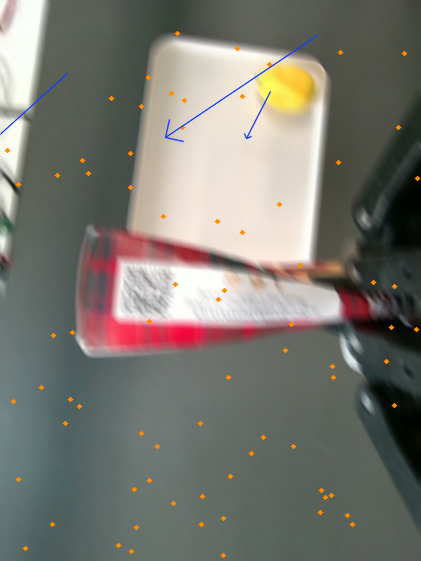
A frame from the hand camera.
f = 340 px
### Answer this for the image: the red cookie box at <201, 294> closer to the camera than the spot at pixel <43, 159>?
yes

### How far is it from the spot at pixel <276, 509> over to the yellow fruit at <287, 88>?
I'd say 59.9 centimetres.

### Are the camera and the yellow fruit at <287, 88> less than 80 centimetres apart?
yes

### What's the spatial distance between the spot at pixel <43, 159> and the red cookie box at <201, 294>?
Roughly 49.8 centimetres in a straight line.

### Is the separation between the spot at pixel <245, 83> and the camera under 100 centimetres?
yes

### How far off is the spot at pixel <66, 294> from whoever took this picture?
Looks like 48.4 centimetres.

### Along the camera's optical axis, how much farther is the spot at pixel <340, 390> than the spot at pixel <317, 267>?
Estimated 32.0 centimetres.

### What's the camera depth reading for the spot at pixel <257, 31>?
About 52.0 centimetres from the camera.

